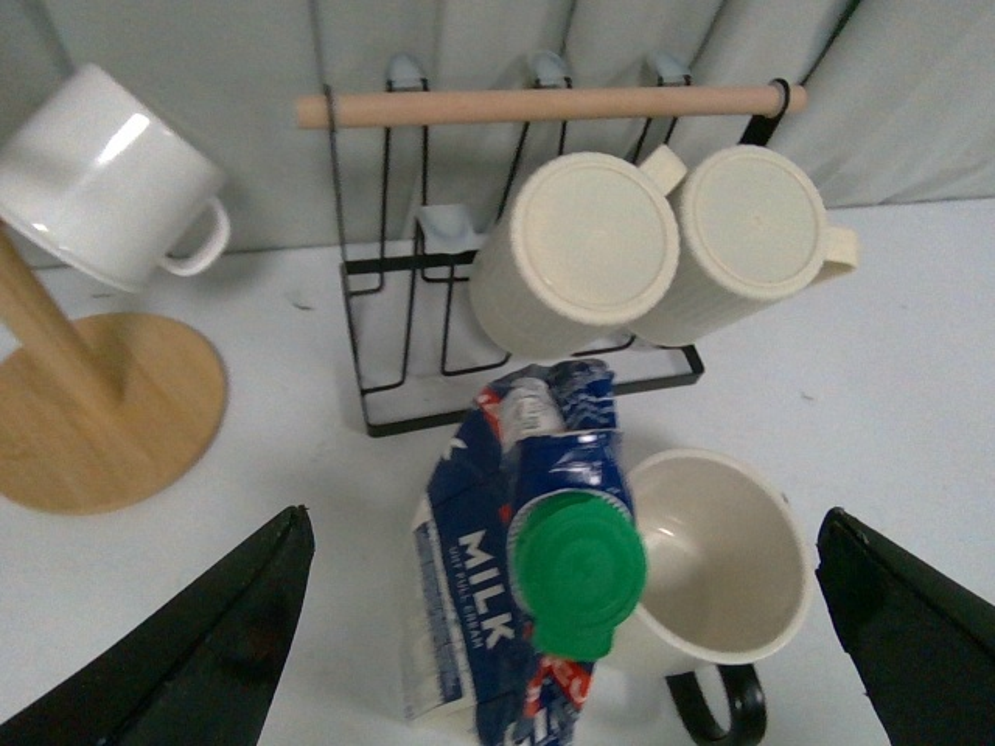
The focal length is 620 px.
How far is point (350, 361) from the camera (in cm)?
39.2
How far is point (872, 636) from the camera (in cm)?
8.5
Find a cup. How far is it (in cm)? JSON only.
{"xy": [104, 187], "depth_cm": 23.9}
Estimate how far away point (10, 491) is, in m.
0.310
